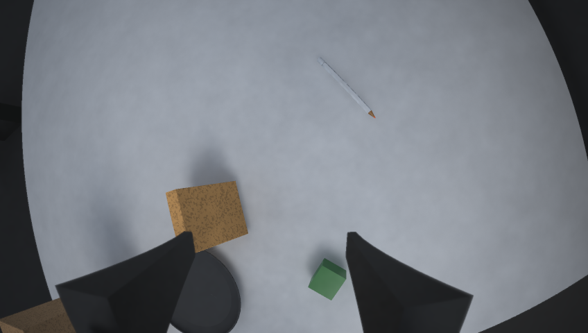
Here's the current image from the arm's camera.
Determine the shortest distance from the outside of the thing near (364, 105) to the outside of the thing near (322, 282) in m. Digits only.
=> 0.199
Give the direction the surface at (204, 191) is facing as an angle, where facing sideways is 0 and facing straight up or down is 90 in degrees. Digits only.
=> 20
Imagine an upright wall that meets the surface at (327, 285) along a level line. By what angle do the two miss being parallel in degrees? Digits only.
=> 90
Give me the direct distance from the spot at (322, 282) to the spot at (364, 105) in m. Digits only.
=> 0.235
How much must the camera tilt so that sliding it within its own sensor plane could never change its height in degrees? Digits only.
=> 11
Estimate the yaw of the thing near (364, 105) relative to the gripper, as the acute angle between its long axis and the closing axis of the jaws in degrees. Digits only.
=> 50
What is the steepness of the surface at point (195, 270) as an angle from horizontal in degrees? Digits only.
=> 0
